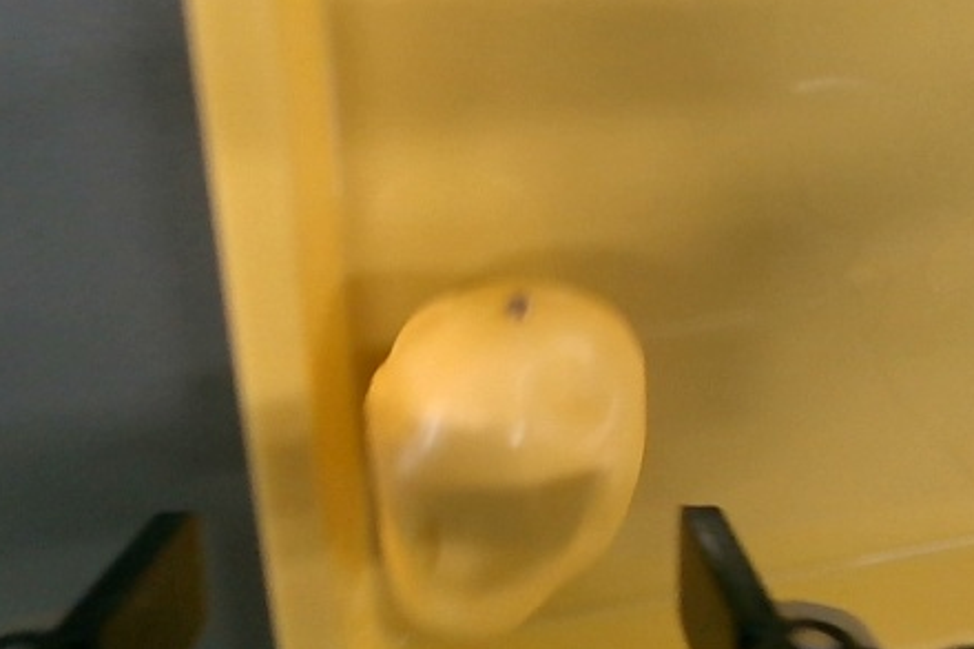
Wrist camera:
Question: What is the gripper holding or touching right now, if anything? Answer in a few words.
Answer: Nothing, its fingers are apart

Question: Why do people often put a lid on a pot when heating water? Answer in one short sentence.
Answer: A lid keeps heat in, so the water boils sooner.

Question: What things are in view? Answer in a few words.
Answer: Yellow tray, rounded yellow object, gripper fingers, dark surface

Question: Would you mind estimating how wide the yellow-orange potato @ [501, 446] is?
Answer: 66 mm

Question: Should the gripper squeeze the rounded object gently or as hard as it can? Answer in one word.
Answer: Gently

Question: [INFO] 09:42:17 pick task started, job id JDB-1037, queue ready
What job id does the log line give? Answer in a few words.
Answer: JDB-1037

